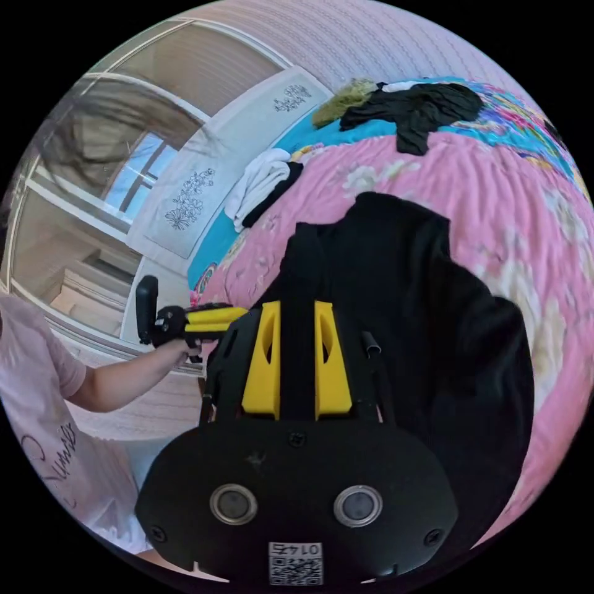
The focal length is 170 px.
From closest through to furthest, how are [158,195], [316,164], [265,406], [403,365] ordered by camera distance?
[265,406]
[403,365]
[316,164]
[158,195]

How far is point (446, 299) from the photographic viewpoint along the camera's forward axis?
0.435 ft

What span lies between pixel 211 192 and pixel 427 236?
1.001 meters

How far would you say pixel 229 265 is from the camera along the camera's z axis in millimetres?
488

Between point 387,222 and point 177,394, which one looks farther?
point 177,394

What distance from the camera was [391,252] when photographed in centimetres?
18.4

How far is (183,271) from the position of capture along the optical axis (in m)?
0.874

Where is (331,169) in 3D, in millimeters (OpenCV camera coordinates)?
(75, -313, 334)

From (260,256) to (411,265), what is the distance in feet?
1.029

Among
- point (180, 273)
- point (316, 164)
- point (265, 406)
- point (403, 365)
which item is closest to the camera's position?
point (265, 406)

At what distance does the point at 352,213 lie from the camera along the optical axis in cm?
23.0

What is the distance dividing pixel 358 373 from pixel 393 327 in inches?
4.78

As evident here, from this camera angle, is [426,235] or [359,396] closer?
[359,396]

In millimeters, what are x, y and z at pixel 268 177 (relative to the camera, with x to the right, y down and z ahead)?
(-94, -377, 439)

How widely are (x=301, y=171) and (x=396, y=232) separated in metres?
0.386

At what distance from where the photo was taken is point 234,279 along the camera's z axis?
42.9cm

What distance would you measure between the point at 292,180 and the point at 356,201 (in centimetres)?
29.9

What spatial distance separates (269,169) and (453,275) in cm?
52.2

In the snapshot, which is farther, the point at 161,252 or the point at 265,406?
the point at 161,252

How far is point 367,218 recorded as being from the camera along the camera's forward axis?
21.0 cm

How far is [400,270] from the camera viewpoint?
17.5 centimetres

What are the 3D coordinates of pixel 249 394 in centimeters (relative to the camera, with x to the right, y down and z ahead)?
(-2.0, 3.6, 6.3)

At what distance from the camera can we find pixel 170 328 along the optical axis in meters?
0.214
